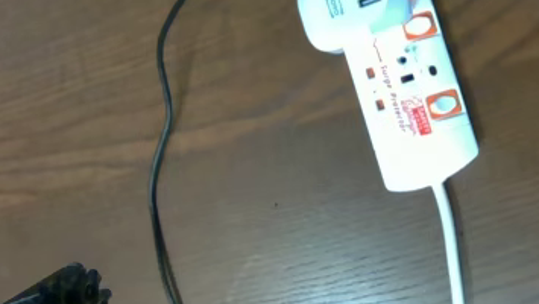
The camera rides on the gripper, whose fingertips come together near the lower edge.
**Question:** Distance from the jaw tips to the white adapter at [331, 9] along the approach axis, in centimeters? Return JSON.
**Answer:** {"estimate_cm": 23.0}

